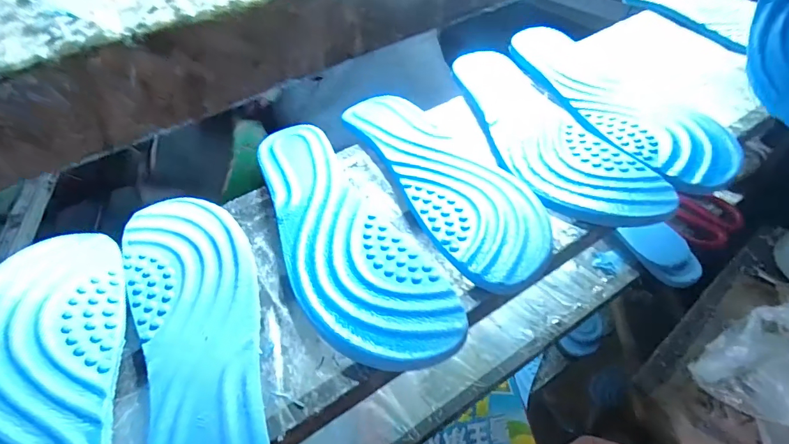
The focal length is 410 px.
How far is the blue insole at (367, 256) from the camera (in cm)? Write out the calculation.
Edges: (261, 142), (450, 356)
Physical size ≈ 21.2 cm
Size in pixels = √((450 − 261)² + (356 − 142)²) = 286 px
Depth = focal length × physical size ÷ size in pixels = 410 × 21.2 ÷ 286 = 30.4 cm
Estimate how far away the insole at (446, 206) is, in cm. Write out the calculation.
Edges: (362, 100), (538, 275)
Physical size ≈ 20.4 cm
Size in pixels = √((538 − 362)² + (275 − 100)²) = 248 px
Depth = focal length × physical size ÷ size in pixels = 410 × 20.4 ÷ 248 = 33.7 cm
